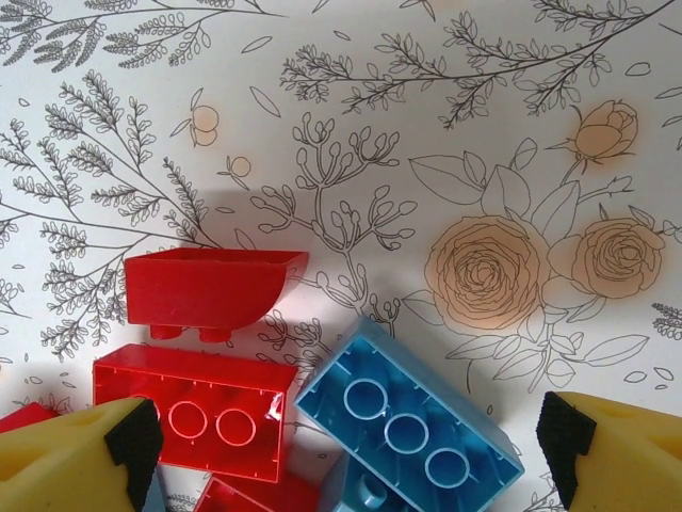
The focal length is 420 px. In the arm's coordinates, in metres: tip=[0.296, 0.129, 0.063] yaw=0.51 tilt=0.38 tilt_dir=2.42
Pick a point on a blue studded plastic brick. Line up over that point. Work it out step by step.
Blue studded plastic brick: at (410, 425)
Spot straight below the gripper: (362, 362)
Error right in the picture ≈ 0.014 m
Error up in the picture ≈ -0.019 m
Picture right, in the arm's axes = (cos(yaw), sin(yaw)) = (cos(0.51), sin(0.51)) = (0.873, 0.488)
Picture up, in the arm's axes = (-sin(yaw), cos(yaw)) = (-0.488, 0.873)
Move = error right × picture right + error up × picture up = 0.014 × (0.873, 0.488) + (-0.019) × (-0.488, 0.873) = (0.021, -0.010) m
New position = tip + move = (0.296, 0.129) + (0.021, -0.010) = (0.317, 0.119) m
Distance to move = √(0.021² + (-0.010)²) = 0.023 m
Lined up to begin with (within 0.02 m)? 0.023 ≥ 0.02, so no
